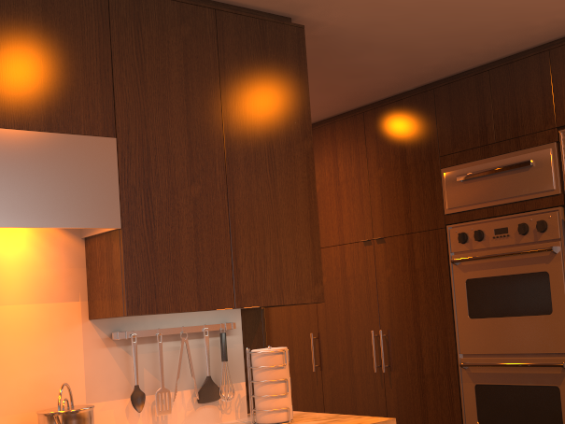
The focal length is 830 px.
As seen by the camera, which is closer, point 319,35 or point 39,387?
point 39,387

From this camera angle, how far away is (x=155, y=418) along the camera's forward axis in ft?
10.6

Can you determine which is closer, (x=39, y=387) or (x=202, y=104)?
(x=39, y=387)

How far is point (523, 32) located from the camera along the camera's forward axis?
3.92 m

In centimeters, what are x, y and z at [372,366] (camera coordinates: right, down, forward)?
(55, 95, 502)

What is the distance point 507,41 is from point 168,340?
219 cm

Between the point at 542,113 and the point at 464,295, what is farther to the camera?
the point at 464,295

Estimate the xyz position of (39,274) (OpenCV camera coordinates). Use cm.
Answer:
(-87, 22, 305)

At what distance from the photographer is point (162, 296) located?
117 inches

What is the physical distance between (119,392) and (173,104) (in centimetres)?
110

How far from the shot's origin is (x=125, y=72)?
3026mm

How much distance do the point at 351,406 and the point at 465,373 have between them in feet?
3.29

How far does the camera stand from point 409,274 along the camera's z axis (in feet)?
15.7

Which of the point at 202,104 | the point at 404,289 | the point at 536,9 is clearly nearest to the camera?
the point at 202,104

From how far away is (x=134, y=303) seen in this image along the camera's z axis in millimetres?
2918

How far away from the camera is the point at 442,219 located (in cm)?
459

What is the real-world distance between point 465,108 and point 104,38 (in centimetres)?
219

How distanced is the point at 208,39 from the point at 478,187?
1.80 meters

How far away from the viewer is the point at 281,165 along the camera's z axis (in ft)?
11.1

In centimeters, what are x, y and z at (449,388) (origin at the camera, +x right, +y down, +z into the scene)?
(93, 99, 452)

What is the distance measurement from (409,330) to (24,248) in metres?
2.46

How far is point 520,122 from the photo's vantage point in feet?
13.7

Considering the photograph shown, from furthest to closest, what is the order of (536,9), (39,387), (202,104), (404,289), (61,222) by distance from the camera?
(404,289) > (536,9) > (202,104) > (39,387) > (61,222)
